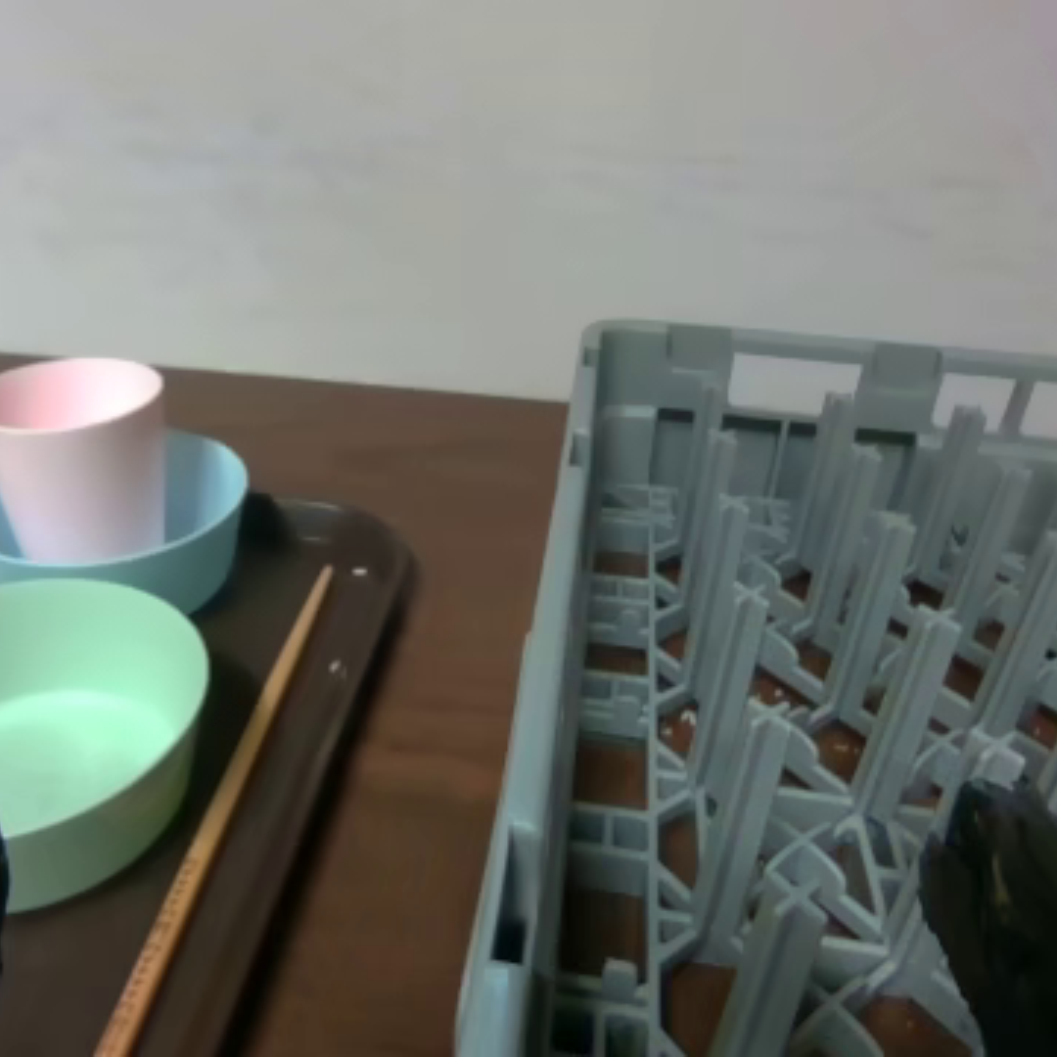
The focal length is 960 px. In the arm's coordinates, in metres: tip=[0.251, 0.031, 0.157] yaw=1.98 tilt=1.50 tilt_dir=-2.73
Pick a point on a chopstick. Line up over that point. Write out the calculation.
Chopstick: at (227, 808)
Spot straight below the gripper: below the image
Offset right in the image ≈ -0.073 m
Offset up in the image ≈ 0.157 m
Image right, in the arm's axes = (cos(yaw), sin(yaw)) = (cos(1.98), sin(1.98)) = (-0.398, 0.917)
Image up, in the arm's axes = (-sin(yaw), cos(yaw)) = (-0.917, -0.398)
Move = offset right * image right + offset up * image up = -0.073 * (-0.398, 0.917) + 0.157 * (-0.917, -0.398) = (-0.115, -0.129) m
Target = tip + move = (0.251, 0.031) + (-0.115, -0.129) = (0.136, -0.098) m
Distance to move = sqrt((-0.115)^2 + (-0.129)^2) = 0.173 m
Lined up before the move (within 0.02 m)? 0.173 >= 0.02, so no
